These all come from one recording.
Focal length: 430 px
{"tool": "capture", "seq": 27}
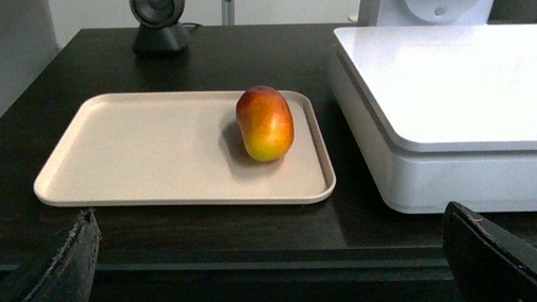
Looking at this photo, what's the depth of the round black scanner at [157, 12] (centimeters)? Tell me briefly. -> It's 71.5 centimetres away.
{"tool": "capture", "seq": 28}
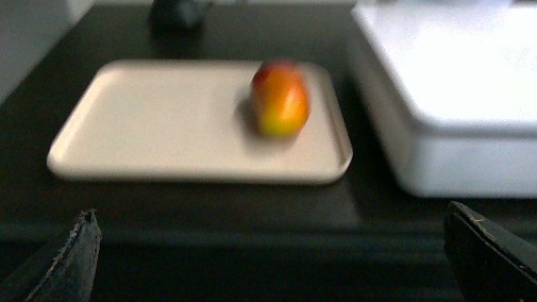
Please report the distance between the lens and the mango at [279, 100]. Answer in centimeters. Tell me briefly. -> 43.8 centimetres.
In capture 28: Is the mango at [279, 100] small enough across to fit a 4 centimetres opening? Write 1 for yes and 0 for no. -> 0
